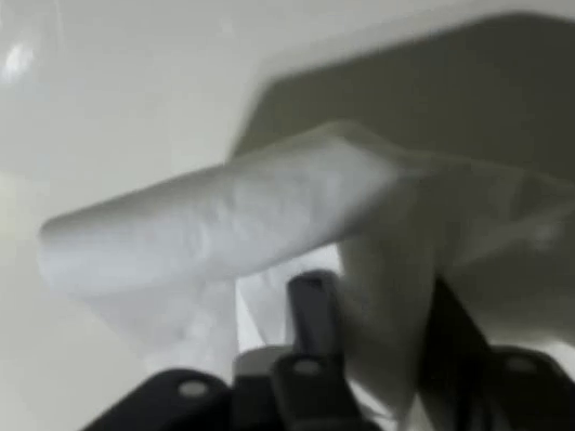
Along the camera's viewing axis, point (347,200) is 15.5 centimeters out.
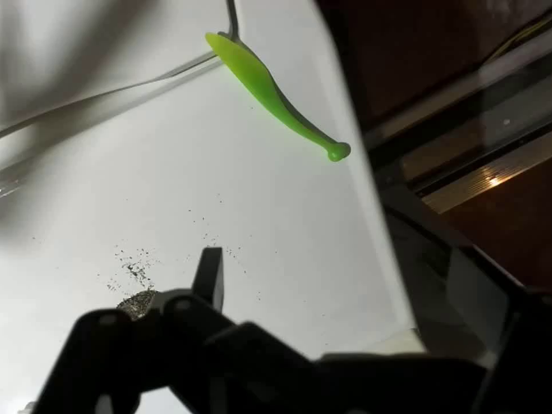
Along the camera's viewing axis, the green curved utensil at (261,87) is 39.8 centimeters out.
